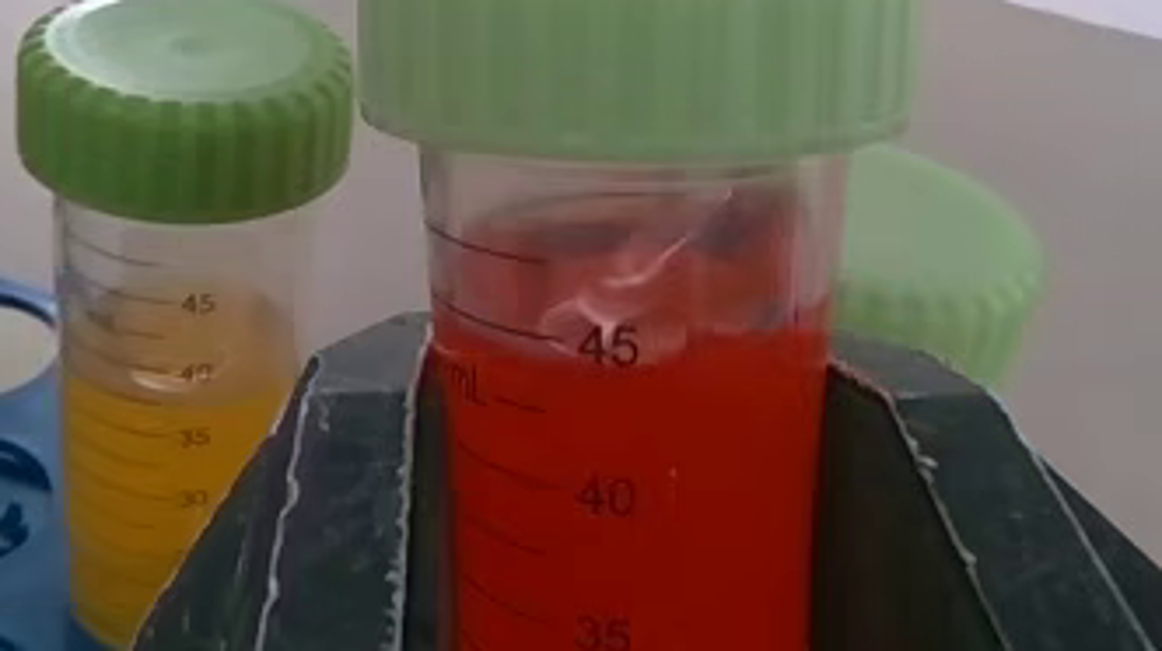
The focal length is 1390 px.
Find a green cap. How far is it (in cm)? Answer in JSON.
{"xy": [593, 36], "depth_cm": 7.3}
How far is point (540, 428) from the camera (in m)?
0.08
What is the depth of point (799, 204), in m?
0.08
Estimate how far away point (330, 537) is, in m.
0.07
